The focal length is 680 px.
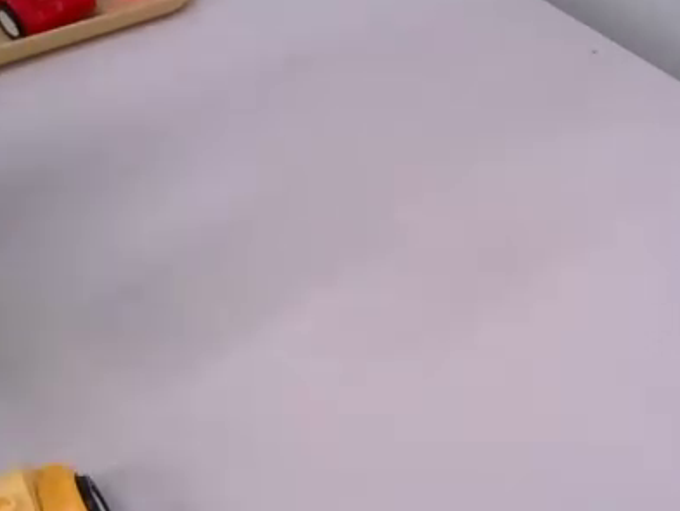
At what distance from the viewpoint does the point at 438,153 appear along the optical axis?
38.4cm

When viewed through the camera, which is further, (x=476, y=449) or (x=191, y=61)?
(x=191, y=61)

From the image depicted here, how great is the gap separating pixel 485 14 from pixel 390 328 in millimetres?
284

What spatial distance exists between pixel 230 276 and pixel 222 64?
0.605 ft

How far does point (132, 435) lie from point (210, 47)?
0.287 m

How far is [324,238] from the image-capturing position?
0.344 m

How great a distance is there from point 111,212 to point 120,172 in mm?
32

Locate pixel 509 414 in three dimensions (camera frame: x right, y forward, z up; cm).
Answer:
(6.9, 26.9, -6.5)

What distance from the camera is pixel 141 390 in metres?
0.290

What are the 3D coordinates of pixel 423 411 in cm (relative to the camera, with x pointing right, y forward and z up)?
(3.4, 27.3, -6.4)

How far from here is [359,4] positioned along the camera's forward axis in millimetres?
502

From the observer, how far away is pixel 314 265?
332mm

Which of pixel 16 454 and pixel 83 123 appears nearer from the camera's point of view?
pixel 16 454

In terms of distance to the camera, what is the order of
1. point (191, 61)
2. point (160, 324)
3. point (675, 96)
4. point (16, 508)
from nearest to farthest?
point (16, 508) → point (160, 324) → point (675, 96) → point (191, 61)

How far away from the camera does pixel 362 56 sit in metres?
0.456

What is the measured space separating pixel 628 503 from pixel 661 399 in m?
0.051

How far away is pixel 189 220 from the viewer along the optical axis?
1.177 feet

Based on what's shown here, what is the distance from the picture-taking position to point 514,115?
40.4 cm

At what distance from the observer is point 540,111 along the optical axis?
1.331ft

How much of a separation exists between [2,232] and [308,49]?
22.1cm

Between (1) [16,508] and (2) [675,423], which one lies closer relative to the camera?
(1) [16,508]

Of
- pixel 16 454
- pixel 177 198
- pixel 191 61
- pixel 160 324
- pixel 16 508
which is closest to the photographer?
pixel 16 508

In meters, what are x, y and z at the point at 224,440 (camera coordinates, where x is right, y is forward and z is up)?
(-0.046, 0.270, -0.074)
